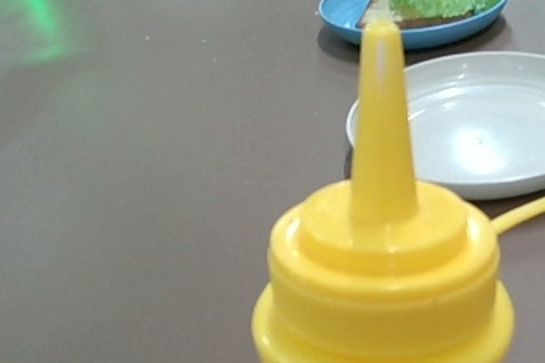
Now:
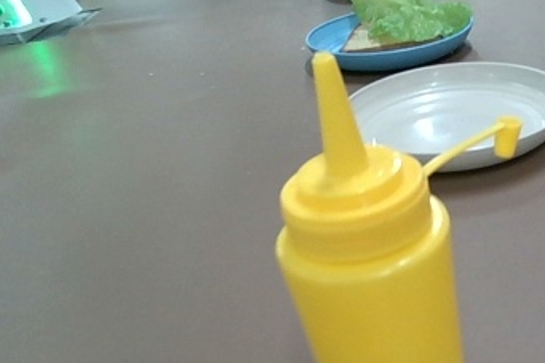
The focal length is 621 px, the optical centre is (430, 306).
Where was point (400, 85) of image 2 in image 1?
[422, 77]
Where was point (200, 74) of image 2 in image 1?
[202, 42]
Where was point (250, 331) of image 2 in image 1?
out of view
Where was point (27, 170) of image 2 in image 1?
[6, 162]
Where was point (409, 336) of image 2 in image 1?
out of view
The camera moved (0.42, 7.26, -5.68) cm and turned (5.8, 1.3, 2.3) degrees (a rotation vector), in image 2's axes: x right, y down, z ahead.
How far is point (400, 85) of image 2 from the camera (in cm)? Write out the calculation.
Same point in image 1: (422, 77)
Lens distortion: small
Corrected for the turn = (422, 77) rotated by (-5.8, -1.3, -2.3) degrees = (401, 147)
Shift in y = 147 - 85 = 62 px
Pixels from centre = 147 - 306 = -159 px
Depth = (focal length × move down - pixels from centre × move ahead) / shift = (621 × 7.26 - (-159) × (-5.68)) / 62 = (4508.46 - 903.12) / 62 = 3605.34 / 62 = 58.2 cm
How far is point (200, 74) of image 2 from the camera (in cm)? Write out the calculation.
Same point in image 1: (202, 42)
Lens distortion: small
Corrected for the turn = (202, 42) rotated by (-5.8, -1.3, -2.3) degrees = (185, 121)
Shift in y = 121 - 74 = 47 px
Pixels from centre = 121 - 306 = -185 px
Depth = (focal length × move down - pixels from centre × move ahead) / shift = (621 × 7.26 - (-185) × (-5.68)) / 47 = (4508.46 - 1050.8) / 47 = 3457.66 / 47 = 73.6 cm
